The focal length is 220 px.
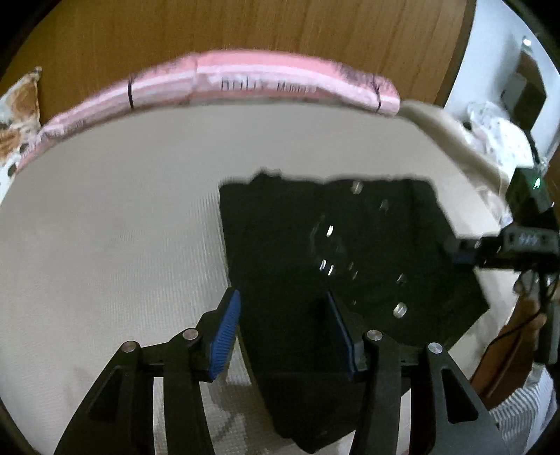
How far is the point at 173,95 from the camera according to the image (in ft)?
0.998

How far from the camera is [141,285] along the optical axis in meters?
0.158

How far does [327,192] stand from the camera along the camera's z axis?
0.221 metres

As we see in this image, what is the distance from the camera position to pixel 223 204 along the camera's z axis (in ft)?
0.677

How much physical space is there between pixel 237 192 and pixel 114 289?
158 mm

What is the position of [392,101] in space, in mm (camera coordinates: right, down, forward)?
(303, -364, 439)

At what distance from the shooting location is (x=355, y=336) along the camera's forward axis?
7.8cm

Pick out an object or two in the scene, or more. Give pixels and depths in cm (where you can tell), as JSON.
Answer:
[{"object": "black pants", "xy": [335, 265], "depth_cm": 17.7}, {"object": "pink striped bumper", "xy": [244, 77], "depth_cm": 32.2}, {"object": "wooden wall", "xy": [244, 27]}, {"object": "beige mattress", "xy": [116, 217], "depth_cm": 18.8}]

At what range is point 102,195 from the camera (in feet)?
0.653

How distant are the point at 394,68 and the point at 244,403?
85.7 centimetres

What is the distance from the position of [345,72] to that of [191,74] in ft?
1.179

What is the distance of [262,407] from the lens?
0.122m

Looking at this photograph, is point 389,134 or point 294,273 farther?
point 389,134

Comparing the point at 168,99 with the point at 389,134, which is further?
the point at 389,134

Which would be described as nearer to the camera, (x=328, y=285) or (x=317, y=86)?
(x=328, y=285)

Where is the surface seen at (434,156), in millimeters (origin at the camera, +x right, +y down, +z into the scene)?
(399, -208, 424)

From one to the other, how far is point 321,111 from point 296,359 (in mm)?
445

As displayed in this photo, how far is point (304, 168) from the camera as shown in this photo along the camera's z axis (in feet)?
0.903
